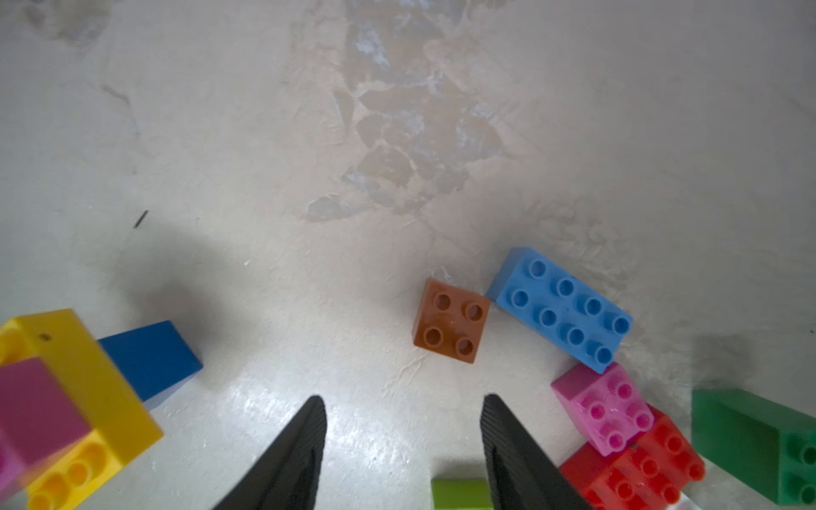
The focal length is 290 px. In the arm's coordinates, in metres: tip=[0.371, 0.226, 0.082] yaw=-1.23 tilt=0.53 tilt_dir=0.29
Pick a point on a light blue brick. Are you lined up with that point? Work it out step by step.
Light blue brick: at (534, 289)
Spot straight below the gripper: (401, 357)
Error right in the image ≈ 0.067 m
Error up in the image ≈ 0.038 m
Image right, in the arm's axes = (cos(yaw), sin(yaw)) = (cos(-1.23), sin(-1.23)) = (0.334, -0.942)
Image up, in the arm's axes = (-sin(yaw), cos(yaw)) = (0.942, 0.334)
Move = error right × image right + error up × image up = 0.067 × (0.334, -0.942) + 0.038 × (0.942, 0.334) = (0.058, -0.050) m
New position = tip + move = (0.371, 0.226) + (0.058, -0.050) = (0.429, 0.176) m
Distance to move = √(0.058² + (-0.050)²) = 0.077 m
Lined up (within 0.02 m)? 0.077 ≥ 0.02, so no
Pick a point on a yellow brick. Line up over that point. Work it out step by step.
Yellow brick: at (97, 385)
Spot straight below the gripper: (401, 357)
Error right in the image ≈ -0.120 m
Error up in the image ≈ 0.002 m
Image right, in the arm's axes = (cos(yaw), sin(yaw)) = (cos(-1.23), sin(-1.23)) = (0.334, -0.942)
Image up, in the arm's axes = (-sin(yaw), cos(yaw)) = (0.942, 0.334)
Move = error right × image right + error up × image up = -0.120 × (0.334, -0.942) + 0.002 × (0.942, 0.334) = (-0.038, 0.114) m
New position = tip + move = (0.371, 0.226) + (-0.038, 0.114) = (0.333, 0.340) m
Distance to move = √((-0.038)² + 0.114²) = 0.120 m
Lined up already (within 0.02 m)? 0.120 ≥ 0.02, so no
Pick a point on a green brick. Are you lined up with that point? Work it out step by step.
Green brick: at (740, 427)
Spot straight below the gripper: (401, 357)
Error right in the image ≈ 0.167 m
Error up in the image ≈ -0.025 m
Image right, in the arm's axes = (cos(yaw), sin(yaw)) = (cos(-1.23), sin(-1.23)) = (0.334, -0.942)
Image up, in the arm's axes = (-sin(yaw), cos(yaw)) = (0.942, 0.334)
Move = error right × image right + error up × image up = 0.167 × (0.334, -0.942) + (-0.025) × (0.942, 0.334) = (0.032, -0.166) m
New position = tip + move = (0.371, 0.226) + (0.032, -0.166) = (0.403, 0.060) m
Distance to move = √(0.032² + (-0.166)²) = 0.169 m
Lined up (within 0.02 m)? 0.169 ≥ 0.02, so no
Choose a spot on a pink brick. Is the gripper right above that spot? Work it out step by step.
Pink brick: at (602, 400)
Spot straight below the gripper: (401, 357)
Error right in the image ≈ 0.102 m
Error up in the image ≈ -0.015 m
Image right, in the arm's axes = (cos(yaw), sin(yaw)) = (cos(-1.23), sin(-1.23)) = (0.334, -0.942)
Image up, in the arm's axes = (-sin(yaw), cos(yaw)) = (0.942, 0.334)
Move = error right × image right + error up × image up = 0.102 × (0.334, -0.942) + (-0.015) × (0.942, 0.334) = (0.020, -0.101) m
New position = tip + move = (0.371, 0.226) + (0.020, -0.101) = (0.391, 0.125) m
Distance to move = √(0.020² + (-0.101)²) = 0.103 m
Lined up (within 0.02 m)? 0.103 ≥ 0.02, so no
